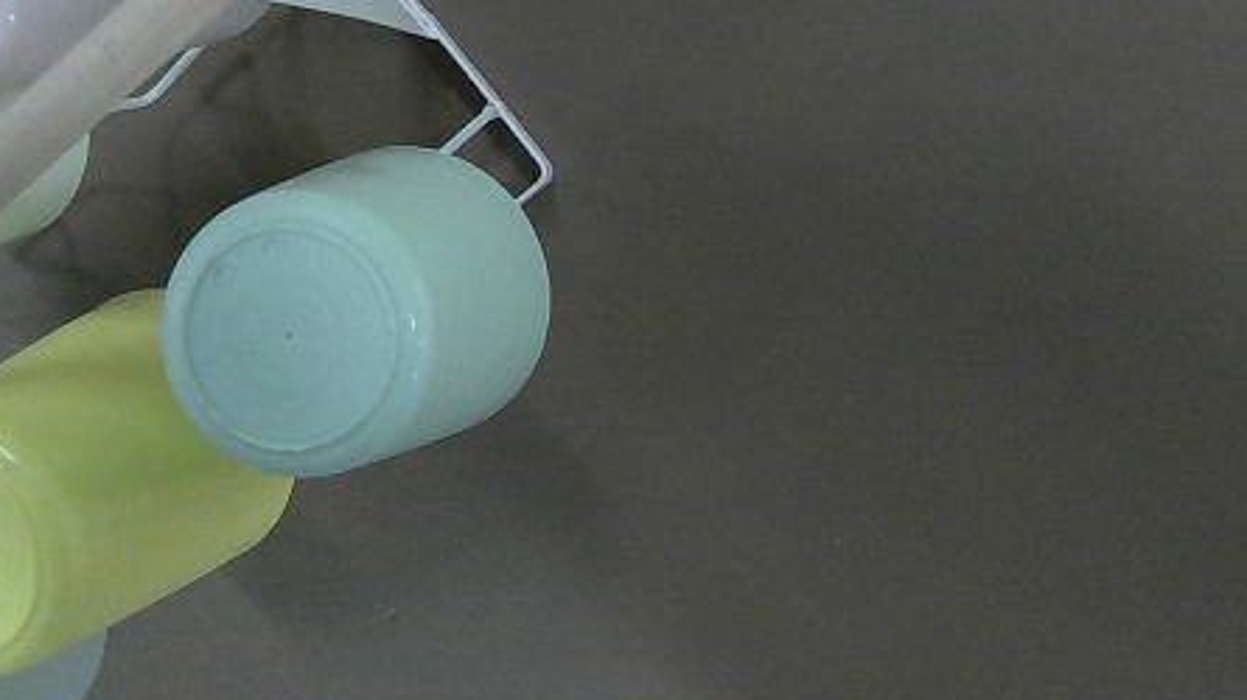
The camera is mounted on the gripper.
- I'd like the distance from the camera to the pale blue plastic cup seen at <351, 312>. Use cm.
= 25.2
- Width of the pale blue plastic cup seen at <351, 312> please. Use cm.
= 5.9
